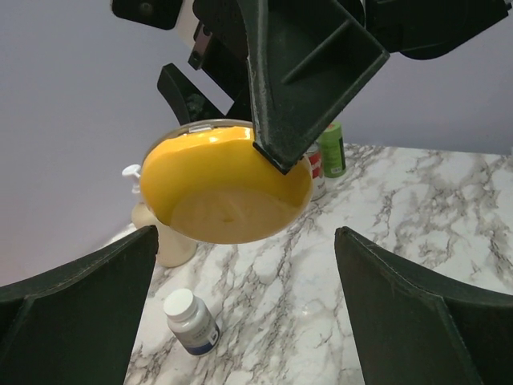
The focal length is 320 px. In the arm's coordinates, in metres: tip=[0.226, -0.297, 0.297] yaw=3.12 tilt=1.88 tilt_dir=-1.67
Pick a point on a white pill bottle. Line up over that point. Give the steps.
White pill bottle: at (193, 321)
Where the gripper would land: below the picture
Gap right in the picture ≈ -0.132 m
Gap up in the picture ≈ 0.121 m
Picture right, in the arm's axes = (cos(yaw), sin(yaw)) = (cos(3.12), sin(3.12)) = (-1.000, 0.022)
Picture up, in the arm's axes = (-sin(yaw), cos(yaw)) = (-0.022, -1.000)
Move = gap right × picture right + gap up × picture up = -0.132 × (-1.000, 0.022) + 0.121 × (-0.022, -1.000) = (0.129, -0.124) m
New position = tip + move = (0.226, -0.297) + (0.129, -0.124) = (0.355, -0.421) m
Distance to move = √(0.129² + (-0.124)²) = 0.179 m
Lined up already (within 0.02 m)? 0.179 ≥ 0.02, so no
